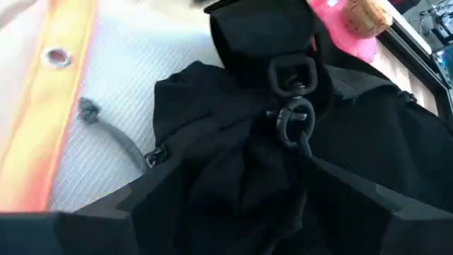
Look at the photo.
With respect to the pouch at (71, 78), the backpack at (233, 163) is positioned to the right in the frame.
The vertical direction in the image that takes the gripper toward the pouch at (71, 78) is up.
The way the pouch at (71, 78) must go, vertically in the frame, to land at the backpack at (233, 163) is down.
